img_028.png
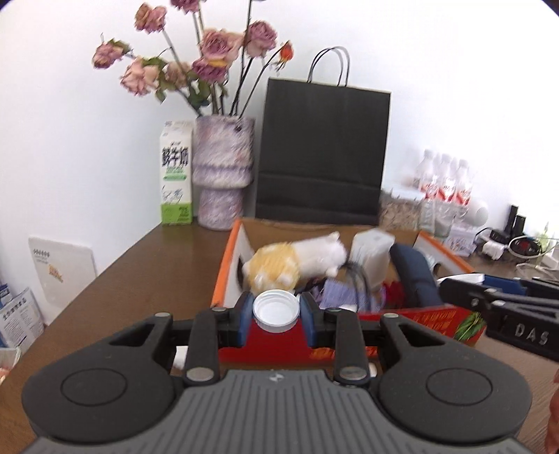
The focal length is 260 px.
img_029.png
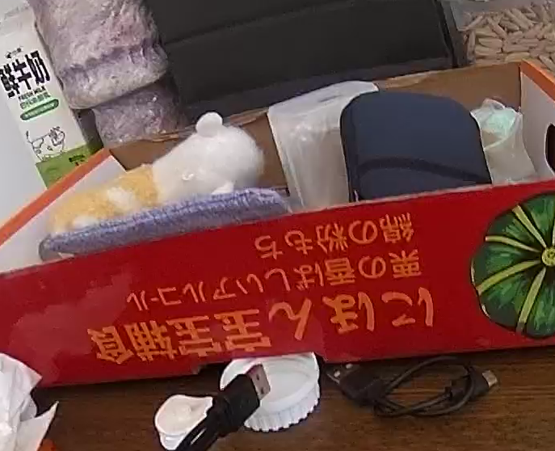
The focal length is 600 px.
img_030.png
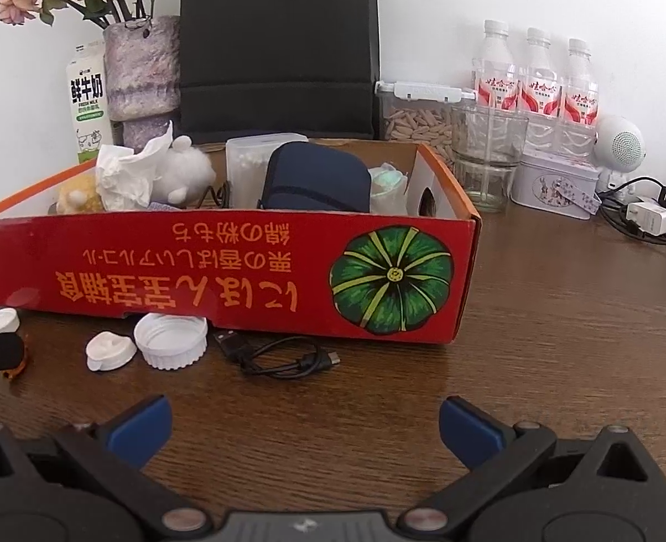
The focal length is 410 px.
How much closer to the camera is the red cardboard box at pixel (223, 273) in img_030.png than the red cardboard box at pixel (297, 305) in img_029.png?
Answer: 3.3 cm
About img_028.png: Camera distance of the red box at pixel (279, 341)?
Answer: 21.9 cm
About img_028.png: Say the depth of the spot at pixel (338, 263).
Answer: 32.4 cm
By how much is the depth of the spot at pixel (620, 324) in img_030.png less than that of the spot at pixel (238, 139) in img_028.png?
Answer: 24.6 cm
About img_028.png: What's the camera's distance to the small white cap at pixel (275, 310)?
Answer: 13.4 cm
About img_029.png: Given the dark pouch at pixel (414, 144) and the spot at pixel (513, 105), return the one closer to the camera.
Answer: the dark pouch at pixel (414, 144)
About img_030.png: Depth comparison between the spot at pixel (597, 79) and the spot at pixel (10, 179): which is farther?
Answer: the spot at pixel (10, 179)
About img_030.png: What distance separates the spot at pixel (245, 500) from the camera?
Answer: 13.8 cm
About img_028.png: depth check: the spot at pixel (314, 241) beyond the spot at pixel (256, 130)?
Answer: no
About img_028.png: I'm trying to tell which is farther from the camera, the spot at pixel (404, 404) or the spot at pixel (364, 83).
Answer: the spot at pixel (364, 83)
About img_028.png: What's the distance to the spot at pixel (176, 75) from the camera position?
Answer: 44.3 cm
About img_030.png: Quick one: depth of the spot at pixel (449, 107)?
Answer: 44.0 cm
